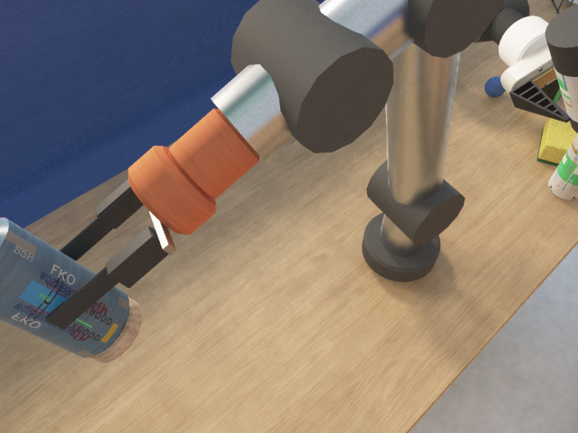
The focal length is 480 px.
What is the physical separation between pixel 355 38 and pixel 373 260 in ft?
1.37

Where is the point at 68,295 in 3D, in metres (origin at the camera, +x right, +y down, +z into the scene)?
(-0.161, 0.058, 0.348)

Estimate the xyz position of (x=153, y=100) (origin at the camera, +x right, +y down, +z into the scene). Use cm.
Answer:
(-24.7, -21.2, 86.4)

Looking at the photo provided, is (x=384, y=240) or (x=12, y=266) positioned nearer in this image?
(x=12, y=266)

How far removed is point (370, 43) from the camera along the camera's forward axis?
1.043 feet

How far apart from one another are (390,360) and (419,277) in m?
0.13

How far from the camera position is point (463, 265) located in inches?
27.86

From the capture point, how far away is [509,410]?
4.128ft

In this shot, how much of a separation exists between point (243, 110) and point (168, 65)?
57.8 centimetres

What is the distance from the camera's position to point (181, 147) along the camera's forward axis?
0.34m

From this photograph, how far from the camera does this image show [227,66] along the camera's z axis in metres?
0.94

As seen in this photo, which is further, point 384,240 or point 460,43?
point 384,240

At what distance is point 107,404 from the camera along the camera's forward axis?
59.5 cm

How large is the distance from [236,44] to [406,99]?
0.17 meters

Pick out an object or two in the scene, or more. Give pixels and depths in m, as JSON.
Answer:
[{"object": "jar", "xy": [50, 283], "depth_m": 0.338}, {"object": "ball", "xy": [494, 87], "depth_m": 0.913}]

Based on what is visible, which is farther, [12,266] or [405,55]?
[405,55]

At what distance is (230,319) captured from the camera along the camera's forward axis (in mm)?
662

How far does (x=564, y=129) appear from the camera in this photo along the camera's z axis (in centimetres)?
82.2
